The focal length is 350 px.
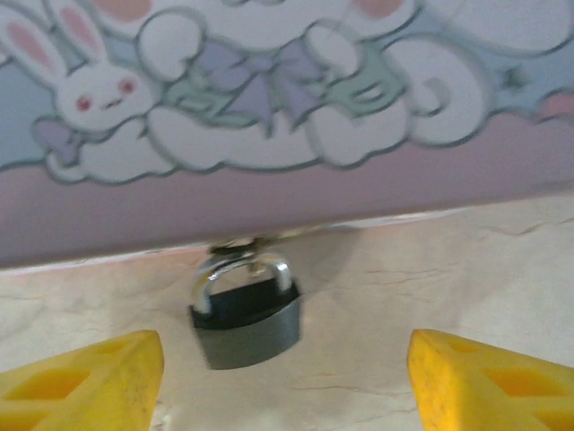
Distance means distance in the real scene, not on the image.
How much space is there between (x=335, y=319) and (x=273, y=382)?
31 mm

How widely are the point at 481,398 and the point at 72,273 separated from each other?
0.118 m

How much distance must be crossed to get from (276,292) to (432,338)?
0.135 ft

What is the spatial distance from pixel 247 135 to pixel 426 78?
34mm

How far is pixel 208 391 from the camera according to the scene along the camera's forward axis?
117 mm

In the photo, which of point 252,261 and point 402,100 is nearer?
point 402,100

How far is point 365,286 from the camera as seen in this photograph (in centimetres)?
13.1

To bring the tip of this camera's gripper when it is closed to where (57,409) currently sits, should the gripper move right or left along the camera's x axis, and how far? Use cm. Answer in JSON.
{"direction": "left", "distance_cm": 3.7}

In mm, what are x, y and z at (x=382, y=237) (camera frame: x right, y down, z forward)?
(39, 8, 135)

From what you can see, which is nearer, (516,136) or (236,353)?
(516,136)

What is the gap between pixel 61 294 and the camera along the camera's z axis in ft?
0.373

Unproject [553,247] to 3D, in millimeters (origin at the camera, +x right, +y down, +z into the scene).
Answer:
(115, 13, 147)

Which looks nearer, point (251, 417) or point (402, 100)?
point (402, 100)

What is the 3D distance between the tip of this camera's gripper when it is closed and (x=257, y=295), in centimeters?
1.6

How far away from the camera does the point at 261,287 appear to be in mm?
99

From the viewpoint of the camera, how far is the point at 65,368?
7.0cm

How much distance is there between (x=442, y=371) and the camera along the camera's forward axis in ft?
0.246

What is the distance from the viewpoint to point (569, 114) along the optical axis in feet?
0.216

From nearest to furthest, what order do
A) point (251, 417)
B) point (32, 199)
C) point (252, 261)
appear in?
point (32, 199) → point (252, 261) → point (251, 417)

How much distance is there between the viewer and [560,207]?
15.1 centimetres

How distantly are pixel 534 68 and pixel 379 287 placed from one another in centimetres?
8.7

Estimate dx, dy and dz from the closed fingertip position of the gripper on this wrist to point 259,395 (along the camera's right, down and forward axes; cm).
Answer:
(-0.8, 2.6, 2.7)

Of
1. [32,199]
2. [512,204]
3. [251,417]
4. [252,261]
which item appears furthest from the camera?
[512,204]

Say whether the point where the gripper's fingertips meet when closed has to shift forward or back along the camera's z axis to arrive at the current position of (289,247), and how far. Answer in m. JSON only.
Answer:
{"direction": "forward", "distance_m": 0.036}

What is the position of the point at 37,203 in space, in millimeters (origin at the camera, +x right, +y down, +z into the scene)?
(-35, -2, 50)

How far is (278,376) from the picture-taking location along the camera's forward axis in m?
0.121

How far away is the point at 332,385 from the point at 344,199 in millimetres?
91
